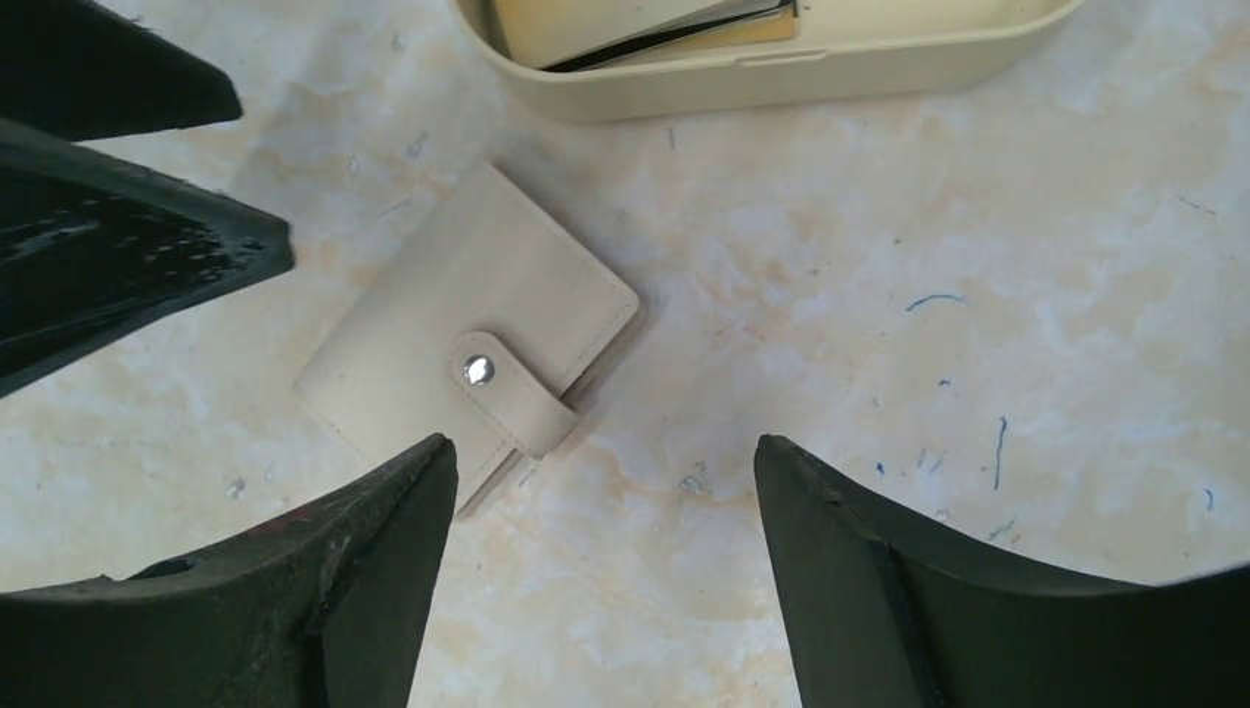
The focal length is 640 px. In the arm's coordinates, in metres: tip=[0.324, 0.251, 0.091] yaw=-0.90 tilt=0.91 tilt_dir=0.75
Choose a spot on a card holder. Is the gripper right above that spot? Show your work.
Card holder: at (466, 347)
Spot straight below the gripper: (633, 425)
Error right in the picture ≈ -0.053 m
Error up in the picture ≈ 0.025 m
Picture right, in the arm's axes = (cos(yaw), sin(yaw)) = (cos(-0.90), sin(-0.90)) = (0.622, -0.783)
Picture up, in the arm's axes = (-sin(yaw), cos(yaw)) = (0.783, 0.622)
Move = error right × picture right + error up × picture up = -0.053 × (0.622, -0.783) + 0.025 × (0.783, 0.622) = (-0.013, 0.057) m
Goal = tip + move = (0.324, 0.251) + (-0.013, 0.057) = (0.311, 0.308) m
Distance to move = √((-0.013)² + 0.057²) = 0.058 m
Lined up (within 0.02 m)? 0.058 ≥ 0.02, so no
